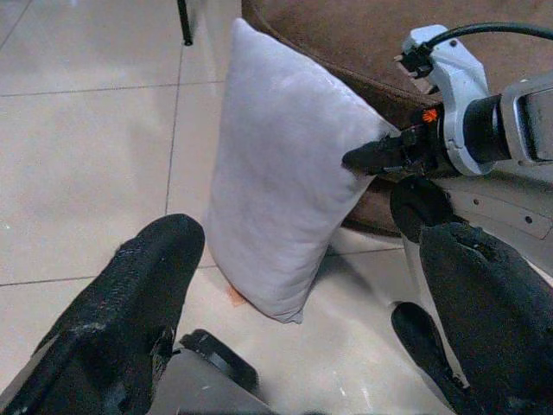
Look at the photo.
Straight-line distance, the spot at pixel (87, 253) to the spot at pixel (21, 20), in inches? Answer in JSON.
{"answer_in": 32.7}

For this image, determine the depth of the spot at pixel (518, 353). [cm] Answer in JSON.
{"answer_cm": 6.6}

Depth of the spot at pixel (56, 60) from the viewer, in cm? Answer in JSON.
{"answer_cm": 91.6}

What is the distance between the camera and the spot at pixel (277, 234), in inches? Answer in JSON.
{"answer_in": 18.3}

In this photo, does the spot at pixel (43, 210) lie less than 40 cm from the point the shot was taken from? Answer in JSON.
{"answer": false}

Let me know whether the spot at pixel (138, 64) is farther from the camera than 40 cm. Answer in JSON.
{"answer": true}

